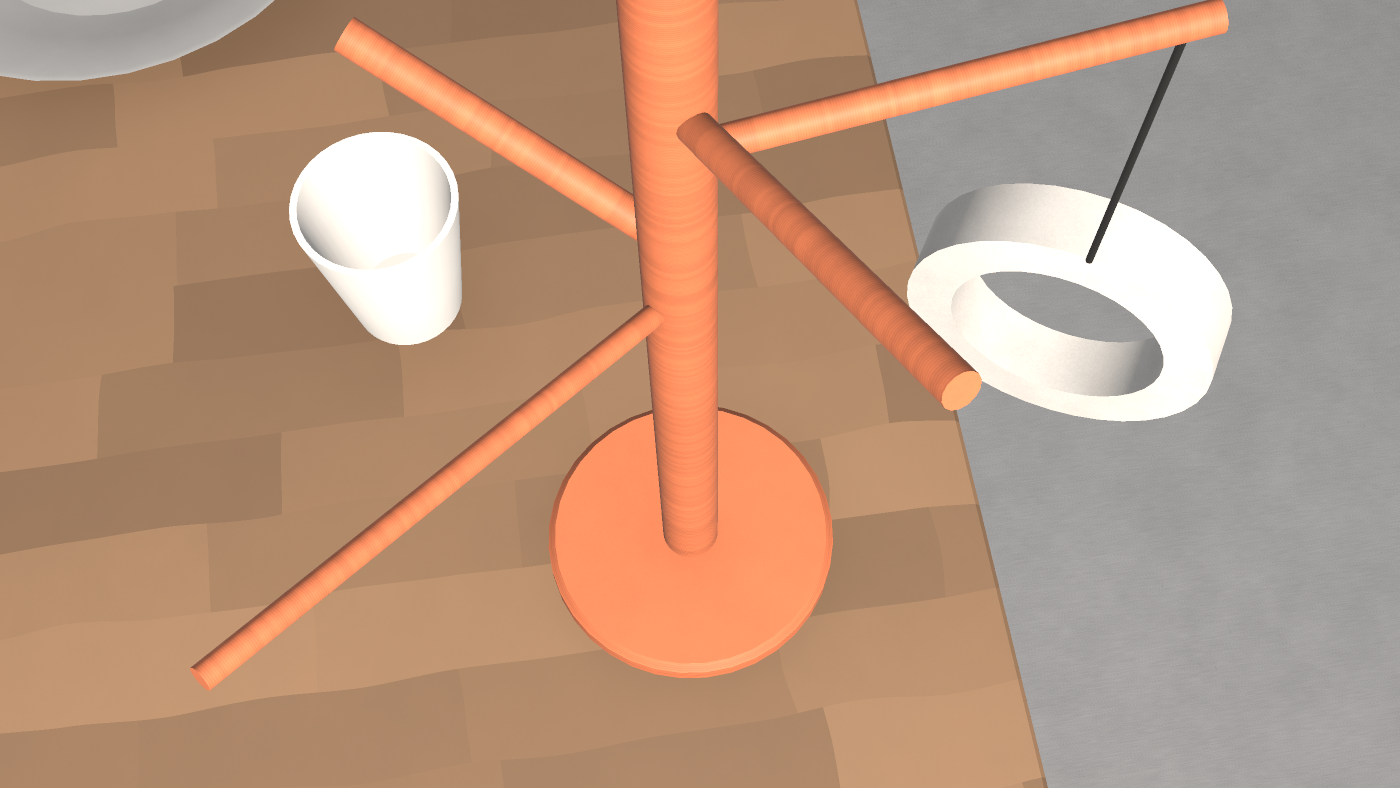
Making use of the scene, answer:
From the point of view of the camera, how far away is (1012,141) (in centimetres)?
170.5

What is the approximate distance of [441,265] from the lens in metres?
0.65

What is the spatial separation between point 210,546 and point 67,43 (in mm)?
270

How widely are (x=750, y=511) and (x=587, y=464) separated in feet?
0.23

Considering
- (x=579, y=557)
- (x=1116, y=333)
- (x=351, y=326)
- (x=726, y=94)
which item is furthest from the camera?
(x=1116, y=333)

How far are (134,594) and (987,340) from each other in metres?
0.36

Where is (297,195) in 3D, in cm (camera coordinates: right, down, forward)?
(-16.3, -8.1, 64.3)

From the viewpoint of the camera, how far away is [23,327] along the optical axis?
0.71 meters

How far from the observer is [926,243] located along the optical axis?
1.821 ft

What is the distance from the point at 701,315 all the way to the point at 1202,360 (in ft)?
0.59

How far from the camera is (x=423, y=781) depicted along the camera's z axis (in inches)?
24.51

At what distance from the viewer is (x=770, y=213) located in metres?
0.34

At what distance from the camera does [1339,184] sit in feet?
5.50

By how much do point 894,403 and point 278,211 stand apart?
29.7 centimetres

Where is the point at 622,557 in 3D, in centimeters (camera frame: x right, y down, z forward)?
(-3.2, 6.7, 64.6)

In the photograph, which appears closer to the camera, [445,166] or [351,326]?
[445,166]

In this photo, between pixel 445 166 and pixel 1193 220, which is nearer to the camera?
pixel 445 166

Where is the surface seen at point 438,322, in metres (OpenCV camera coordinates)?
(-0.115, -0.031, 0.694)

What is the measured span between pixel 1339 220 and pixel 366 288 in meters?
1.31

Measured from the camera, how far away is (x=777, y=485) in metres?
0.66

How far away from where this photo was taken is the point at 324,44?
30.48 inches

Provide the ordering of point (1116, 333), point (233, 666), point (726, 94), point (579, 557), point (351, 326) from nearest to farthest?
point (233, 666), point (579, 557), point (351, 326), point (726, 94), point (1116, 333)

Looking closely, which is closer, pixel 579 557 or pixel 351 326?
pixel 579 557
